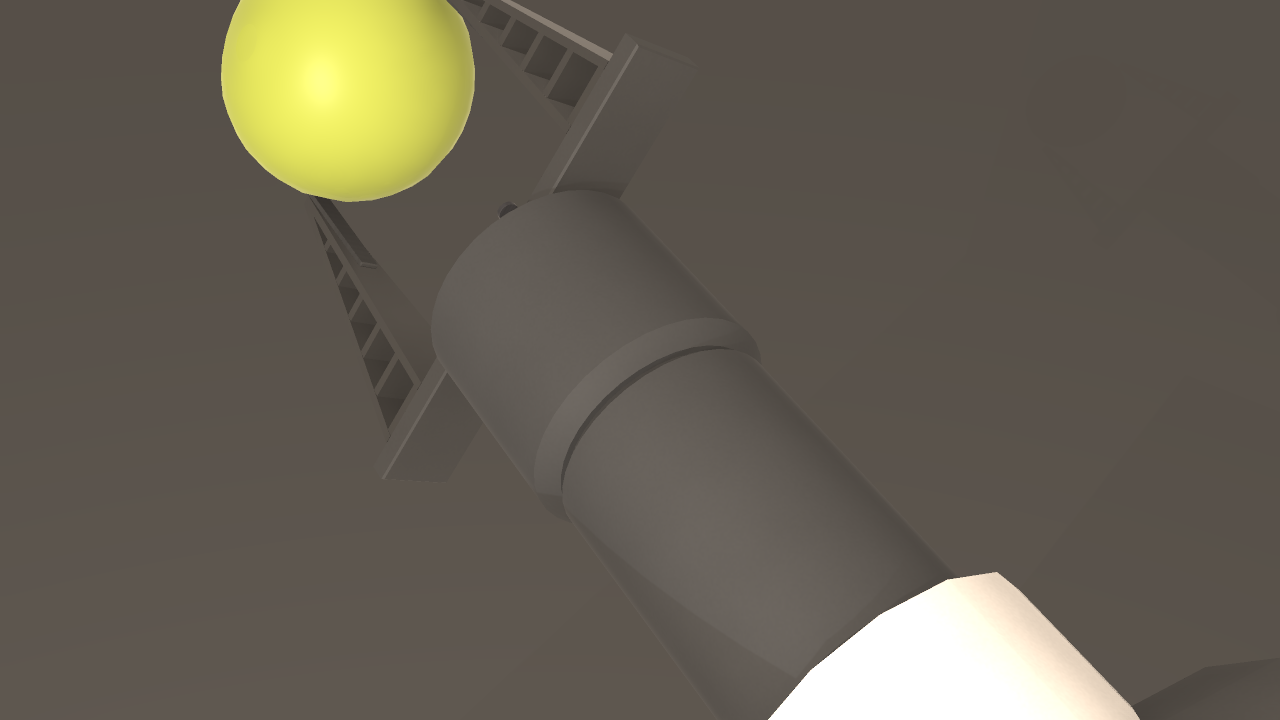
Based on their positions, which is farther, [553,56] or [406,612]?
[406,612]

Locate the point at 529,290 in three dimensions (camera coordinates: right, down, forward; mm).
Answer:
(-24, -15, 316)

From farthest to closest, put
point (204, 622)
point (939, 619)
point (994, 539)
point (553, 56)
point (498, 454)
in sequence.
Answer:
1. point (498, 454)
2. point (994, 539)
3. point (204, 622)
4. point (553, 56)
5. point (939, 619)

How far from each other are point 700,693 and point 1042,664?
68 mm

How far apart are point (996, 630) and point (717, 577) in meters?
0.053

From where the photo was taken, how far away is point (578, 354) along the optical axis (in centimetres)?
30.3

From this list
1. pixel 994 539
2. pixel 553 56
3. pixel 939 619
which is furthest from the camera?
pixel 994 539

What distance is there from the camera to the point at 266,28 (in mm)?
383

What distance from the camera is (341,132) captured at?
0.384 m

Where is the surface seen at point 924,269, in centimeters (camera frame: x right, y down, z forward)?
(42.0, -13.3, 213.2)

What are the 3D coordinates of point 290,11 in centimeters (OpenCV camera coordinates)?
(-9.2, -9.2, 38.0)

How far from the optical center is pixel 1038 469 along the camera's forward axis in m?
1.784

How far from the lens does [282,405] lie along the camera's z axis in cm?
187.3

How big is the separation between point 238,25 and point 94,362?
1.672 meters

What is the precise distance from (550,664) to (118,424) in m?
0.690

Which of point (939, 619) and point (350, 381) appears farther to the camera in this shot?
point (350, 381)

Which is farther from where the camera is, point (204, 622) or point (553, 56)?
point (204, 622)

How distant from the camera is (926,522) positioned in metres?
1.709

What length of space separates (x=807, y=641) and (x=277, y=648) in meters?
1.381

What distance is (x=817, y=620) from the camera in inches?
10.19

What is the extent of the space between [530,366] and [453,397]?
0.063 meters

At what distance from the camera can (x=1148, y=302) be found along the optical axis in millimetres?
2069

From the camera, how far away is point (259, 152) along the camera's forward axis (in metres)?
0.398
